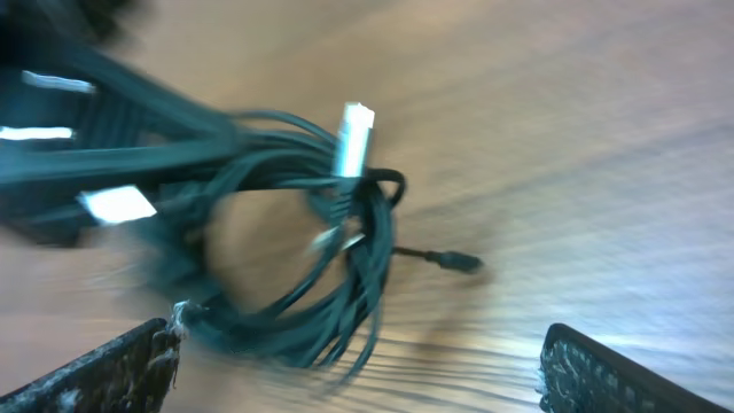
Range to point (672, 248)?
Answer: 0.198 m
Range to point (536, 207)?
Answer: 0.248 m
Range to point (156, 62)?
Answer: 0.583 m
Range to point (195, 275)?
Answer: 0.158 m
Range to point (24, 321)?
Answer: 0.646 m
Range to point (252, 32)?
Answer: 0.511 m
